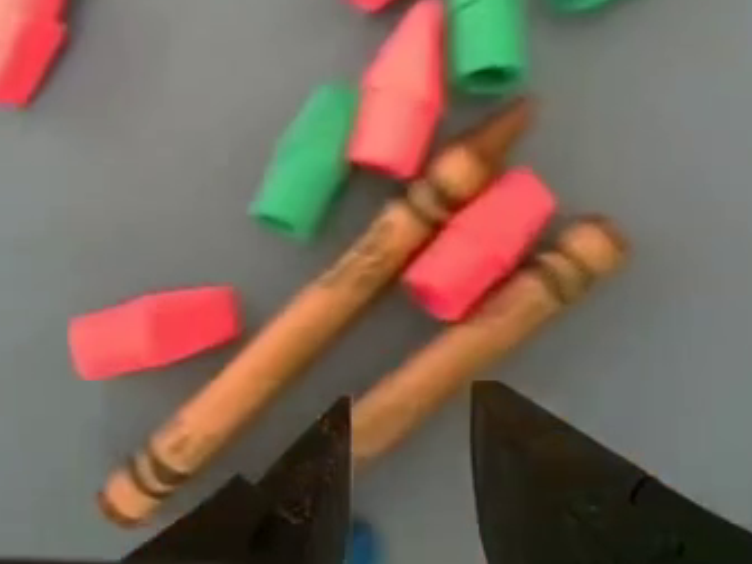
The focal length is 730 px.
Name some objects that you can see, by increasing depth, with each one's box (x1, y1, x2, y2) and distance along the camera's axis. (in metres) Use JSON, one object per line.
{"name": "pink pencil eraser cap", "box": [403, 168, 557, 322], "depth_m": 0.106}
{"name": "green pencil eraser cap", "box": [248, 83, 358, 242], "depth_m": 0.106}
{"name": "brown crayon", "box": [351, 217, 627, 466], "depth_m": 0.107}
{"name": "brown crayon", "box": [98, 98, 530, 524], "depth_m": 0.111}
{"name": "pink pencil eraser cap", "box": [69, 286, 242, 380], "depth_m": 0.112}

